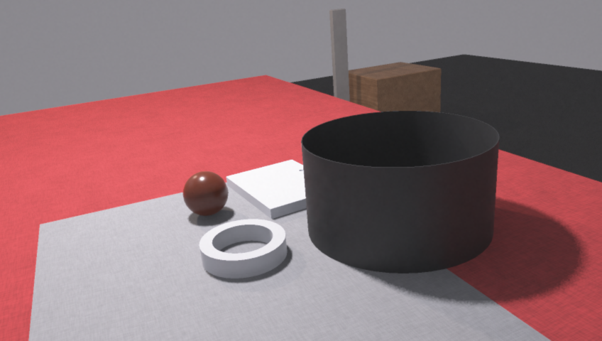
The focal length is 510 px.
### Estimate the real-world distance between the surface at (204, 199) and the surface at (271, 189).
0.118 m.

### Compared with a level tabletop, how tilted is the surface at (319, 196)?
90 degrees.

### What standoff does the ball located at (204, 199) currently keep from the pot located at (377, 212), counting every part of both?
0.128 m.

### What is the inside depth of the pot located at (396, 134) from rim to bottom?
0.121 m.

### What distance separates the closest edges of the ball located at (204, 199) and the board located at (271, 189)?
0.036 m.

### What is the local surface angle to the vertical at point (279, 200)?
90 degrees.

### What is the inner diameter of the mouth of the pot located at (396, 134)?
0.241 m.

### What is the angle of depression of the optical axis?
20 degrees.

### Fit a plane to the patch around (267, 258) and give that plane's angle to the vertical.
1 degree.

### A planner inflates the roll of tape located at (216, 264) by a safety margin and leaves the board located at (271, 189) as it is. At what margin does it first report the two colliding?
0.050 m.

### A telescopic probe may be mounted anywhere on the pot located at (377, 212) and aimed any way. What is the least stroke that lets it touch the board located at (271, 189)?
0.005 m.

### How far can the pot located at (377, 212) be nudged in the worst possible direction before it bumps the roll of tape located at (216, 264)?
0.035 m.

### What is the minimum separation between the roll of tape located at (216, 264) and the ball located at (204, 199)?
0.064 m.

